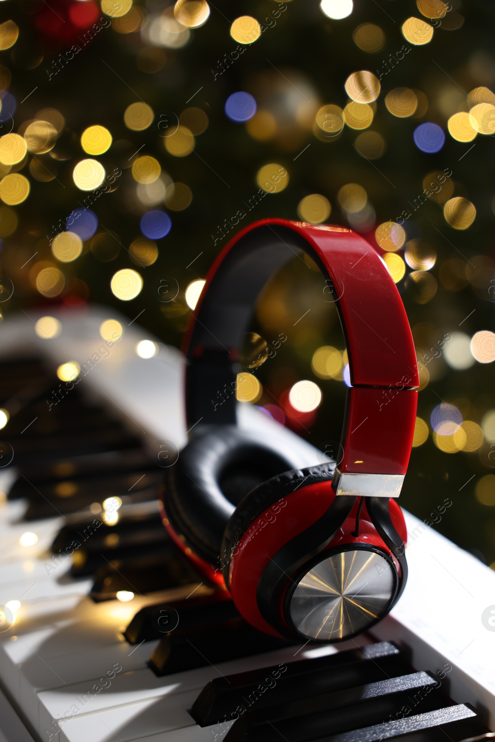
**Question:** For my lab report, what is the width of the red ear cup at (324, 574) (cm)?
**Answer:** 6.6 cm

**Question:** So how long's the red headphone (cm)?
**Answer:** 15.4 cm

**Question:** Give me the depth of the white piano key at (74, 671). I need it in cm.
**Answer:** 35.6 cm

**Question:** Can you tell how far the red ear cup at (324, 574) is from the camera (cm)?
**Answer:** 32.1 cm

